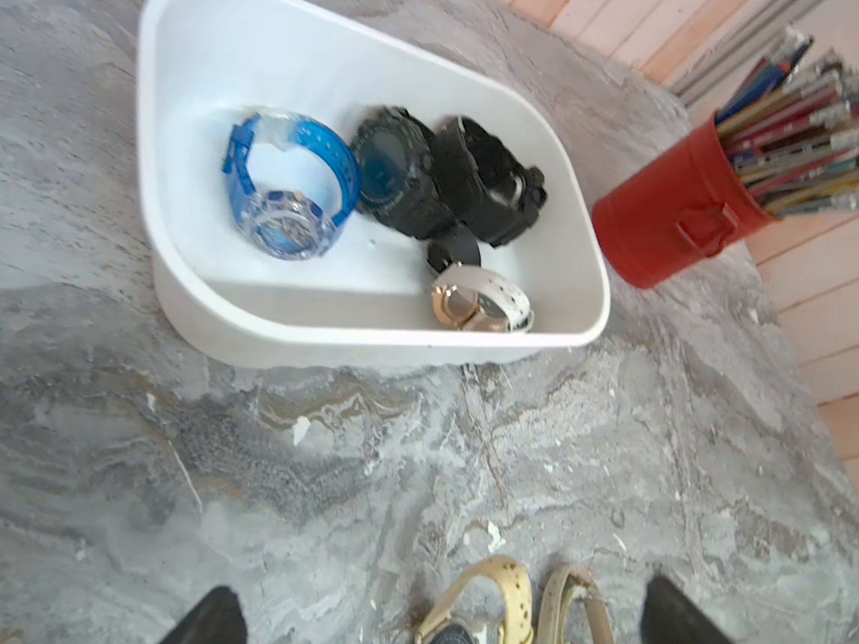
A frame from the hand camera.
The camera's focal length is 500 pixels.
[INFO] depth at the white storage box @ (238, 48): 0.24 metres
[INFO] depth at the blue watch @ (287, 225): 0.23 metres
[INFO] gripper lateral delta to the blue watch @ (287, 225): 0.07 metres left
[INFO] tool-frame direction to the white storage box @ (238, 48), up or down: up
